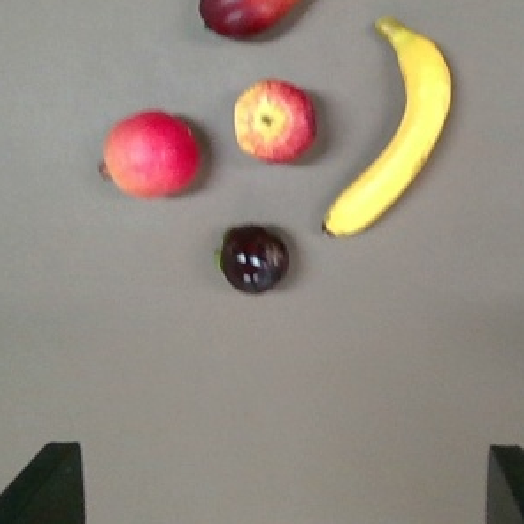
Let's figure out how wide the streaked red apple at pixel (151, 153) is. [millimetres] 78mm
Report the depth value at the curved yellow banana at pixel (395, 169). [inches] 22.4in
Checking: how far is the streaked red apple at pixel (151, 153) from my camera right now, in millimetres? 563mm
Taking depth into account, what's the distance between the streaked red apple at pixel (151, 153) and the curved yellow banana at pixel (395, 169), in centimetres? 20.1cm
